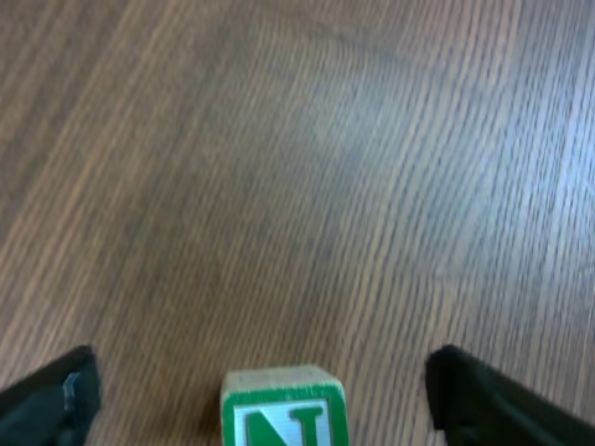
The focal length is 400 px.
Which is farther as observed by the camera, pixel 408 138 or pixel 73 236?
pixel 408 138

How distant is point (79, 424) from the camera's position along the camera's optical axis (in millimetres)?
82

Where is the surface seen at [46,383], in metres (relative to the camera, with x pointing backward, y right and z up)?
(-0.070, -0.046, -0.030)

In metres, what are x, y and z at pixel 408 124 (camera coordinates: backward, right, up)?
(-0.151, 0.040, 0.036)

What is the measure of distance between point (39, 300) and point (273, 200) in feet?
0.27

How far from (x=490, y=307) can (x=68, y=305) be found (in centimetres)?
13.7

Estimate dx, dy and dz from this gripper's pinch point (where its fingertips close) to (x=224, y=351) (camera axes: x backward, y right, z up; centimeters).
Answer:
(-2.9, -1.5, -0.6)

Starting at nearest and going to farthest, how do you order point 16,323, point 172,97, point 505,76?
point 16,323 < point 172,97 < point 505,76

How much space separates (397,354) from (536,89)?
11.7cm

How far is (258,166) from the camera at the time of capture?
13.9 cm

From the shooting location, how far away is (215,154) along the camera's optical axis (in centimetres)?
13.8

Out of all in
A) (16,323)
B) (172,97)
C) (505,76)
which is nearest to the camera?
(16,323)

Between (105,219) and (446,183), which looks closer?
(105,219)

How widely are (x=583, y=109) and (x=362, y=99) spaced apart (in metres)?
0.09

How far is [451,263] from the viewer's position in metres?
0.14

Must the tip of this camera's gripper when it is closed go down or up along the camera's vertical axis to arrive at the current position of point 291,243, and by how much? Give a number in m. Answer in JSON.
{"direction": "up", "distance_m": 0.027}

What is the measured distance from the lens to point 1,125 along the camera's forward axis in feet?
0.42

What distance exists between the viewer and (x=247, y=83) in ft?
0.48

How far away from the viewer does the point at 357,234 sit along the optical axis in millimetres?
138

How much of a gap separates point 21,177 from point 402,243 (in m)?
0.13

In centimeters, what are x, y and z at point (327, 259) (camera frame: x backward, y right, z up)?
(-13.5, 1.0, -1.2)

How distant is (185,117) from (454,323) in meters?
0.12

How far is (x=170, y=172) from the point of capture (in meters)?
0.13

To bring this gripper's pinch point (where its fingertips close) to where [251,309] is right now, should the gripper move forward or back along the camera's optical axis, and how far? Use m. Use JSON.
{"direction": "forward", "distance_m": 0.033}

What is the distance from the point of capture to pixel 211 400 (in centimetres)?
12.0

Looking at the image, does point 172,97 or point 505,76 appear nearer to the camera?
point 172,97

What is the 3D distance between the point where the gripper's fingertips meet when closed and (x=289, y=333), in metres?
0.03
